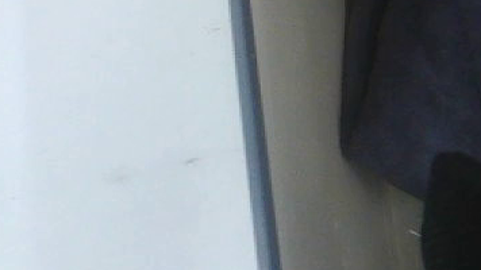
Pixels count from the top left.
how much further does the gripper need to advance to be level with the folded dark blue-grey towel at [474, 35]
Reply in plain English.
The fingertips would come level with the folded dark blue-grey towel at [474, 35] after a forward move of 0.221m.

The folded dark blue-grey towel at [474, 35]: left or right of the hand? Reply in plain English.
In the photo, the folded dark blue-grey towel at [474, 35] is found to the right of the gripper.

